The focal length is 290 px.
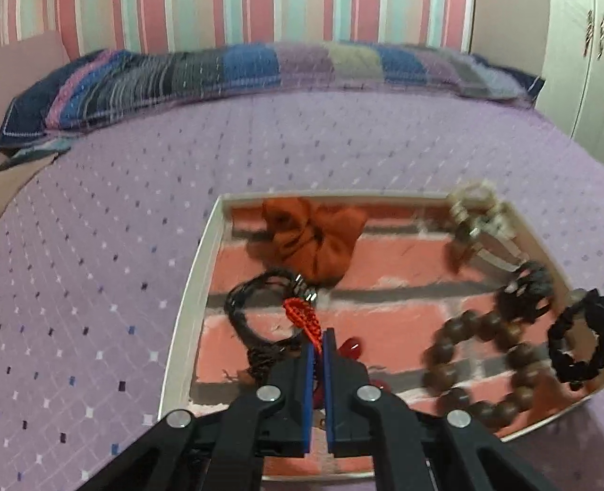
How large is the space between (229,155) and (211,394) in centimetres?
36.4

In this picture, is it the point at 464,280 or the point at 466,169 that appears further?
the point at 466,169

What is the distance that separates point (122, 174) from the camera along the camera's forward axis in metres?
0.42

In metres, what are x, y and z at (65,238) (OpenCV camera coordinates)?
(-0.325, -0.014, 0.302)

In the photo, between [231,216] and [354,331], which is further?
[231,216]

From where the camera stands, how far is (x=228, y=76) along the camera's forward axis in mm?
730

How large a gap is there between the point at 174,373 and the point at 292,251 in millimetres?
130

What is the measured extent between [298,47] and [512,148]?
2.238 feet

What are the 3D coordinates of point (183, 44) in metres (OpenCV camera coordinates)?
(-0.594, -1.000, 1.105)

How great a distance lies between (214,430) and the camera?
0.06m

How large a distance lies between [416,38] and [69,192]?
1664 millimetres

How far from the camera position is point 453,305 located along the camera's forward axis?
0.705 feet

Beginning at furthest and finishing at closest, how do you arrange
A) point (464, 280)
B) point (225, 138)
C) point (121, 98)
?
point (121, 98) > point (225, 138) > point (464, 280)

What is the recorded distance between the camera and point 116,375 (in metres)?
0.17

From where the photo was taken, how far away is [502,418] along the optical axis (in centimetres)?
12.8

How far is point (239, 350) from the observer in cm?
19.4

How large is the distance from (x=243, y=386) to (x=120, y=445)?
10.2 cm

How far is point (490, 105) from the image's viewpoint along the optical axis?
822 mm

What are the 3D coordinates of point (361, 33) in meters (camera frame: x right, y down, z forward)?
(0.290, -1.093, 1.184)

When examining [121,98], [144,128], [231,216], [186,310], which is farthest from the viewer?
[121,98]

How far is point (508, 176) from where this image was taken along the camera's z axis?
397 millimetres

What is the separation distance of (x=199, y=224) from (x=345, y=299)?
18.2cm

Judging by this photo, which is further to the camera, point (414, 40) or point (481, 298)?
point (414, 40)
